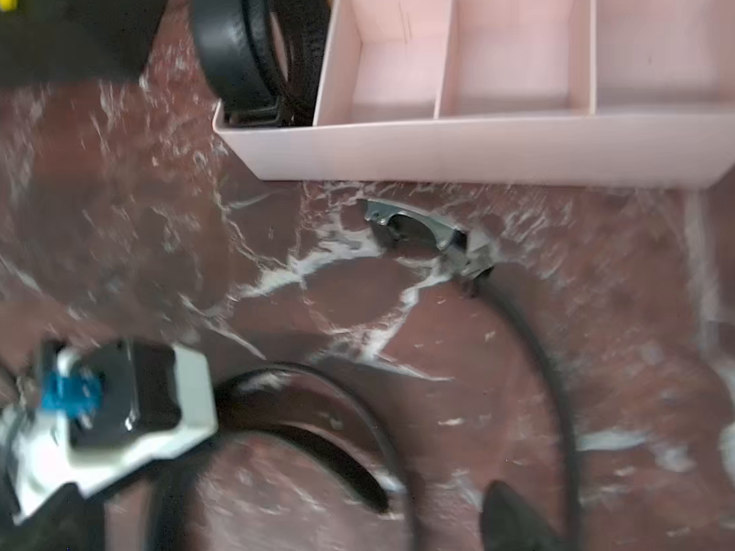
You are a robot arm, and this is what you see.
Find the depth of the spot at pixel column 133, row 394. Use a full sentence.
In camera coordinates, the spot at pixel column 133, row 394 has a depth of 14.6 cm.

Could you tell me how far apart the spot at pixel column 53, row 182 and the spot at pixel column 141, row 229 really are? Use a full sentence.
The distance of the spot at pixel column 53, row 182 from the spot at pixel column 141, row 229 is about 13.4 cm.

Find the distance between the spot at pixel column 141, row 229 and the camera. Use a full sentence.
The camera sees the spot at pixel column 141, row 229 at a depth of 35.9 cm.

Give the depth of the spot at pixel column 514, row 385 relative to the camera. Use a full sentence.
The picture puts the spot at pixel column 514, row 385 at a depth of 27.8 cm.

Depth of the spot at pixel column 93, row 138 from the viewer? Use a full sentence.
Measured from the camera, the spot at pixel column 93, row 138 is 40.3 cm away.

